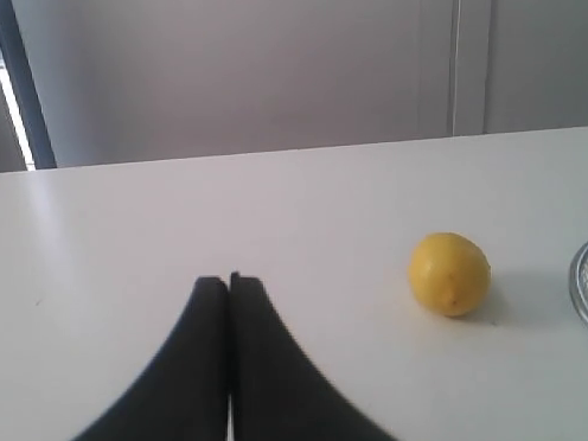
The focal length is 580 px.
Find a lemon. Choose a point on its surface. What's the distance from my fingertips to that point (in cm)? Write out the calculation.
Where the fingertips would meet: at (227, 318), depth ≈ 12.0 cm
Lemon: at (449, 274), depth ≈ 39.9 cm
Forward = object depth − fingertip depth = 39.9 − 12.0 = 27.9 cm
Right of the fingertips ≈ 15.5 cm
Down from the fingertips ≈ 4.4 cm
Total distance = √(forward² + right² + down²) = √(27.9² + 15.5² + 4.4²) = 32.2 cm
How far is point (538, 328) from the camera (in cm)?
40.5
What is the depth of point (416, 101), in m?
0.980
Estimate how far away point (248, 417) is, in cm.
7.4
